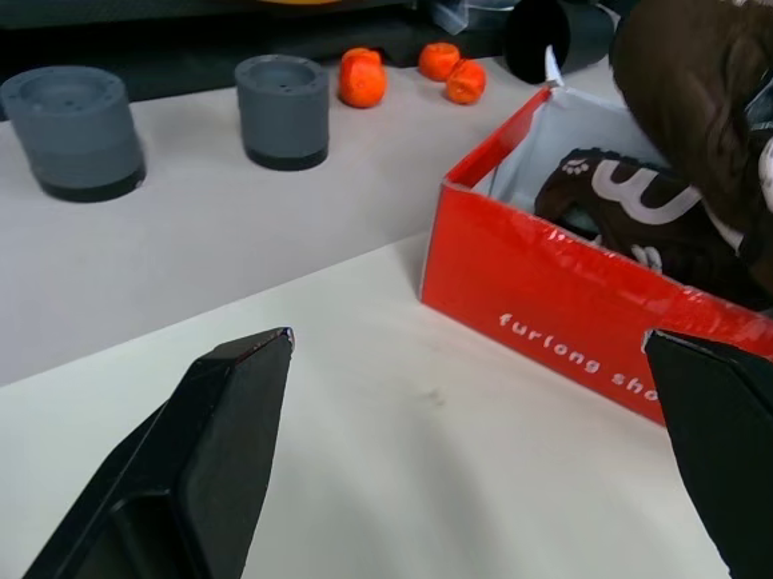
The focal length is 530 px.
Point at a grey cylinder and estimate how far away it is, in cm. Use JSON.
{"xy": [70, 112], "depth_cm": 29.9}
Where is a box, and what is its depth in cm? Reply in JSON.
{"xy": [558, 299], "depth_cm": 25.3}
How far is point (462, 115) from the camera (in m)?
0.474
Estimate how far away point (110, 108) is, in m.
0.311
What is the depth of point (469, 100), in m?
0.481
